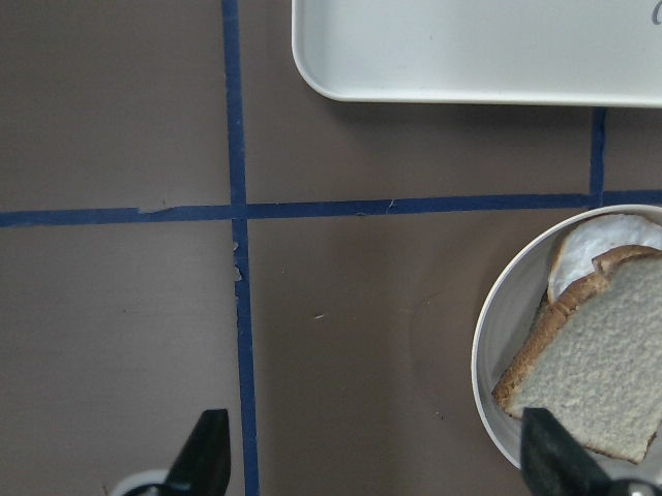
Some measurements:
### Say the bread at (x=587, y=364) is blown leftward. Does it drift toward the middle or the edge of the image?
The middle

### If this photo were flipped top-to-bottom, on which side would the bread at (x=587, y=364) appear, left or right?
Right

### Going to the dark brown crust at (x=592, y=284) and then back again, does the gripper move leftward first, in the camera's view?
No

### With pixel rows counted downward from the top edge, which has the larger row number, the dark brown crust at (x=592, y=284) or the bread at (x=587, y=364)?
The bread

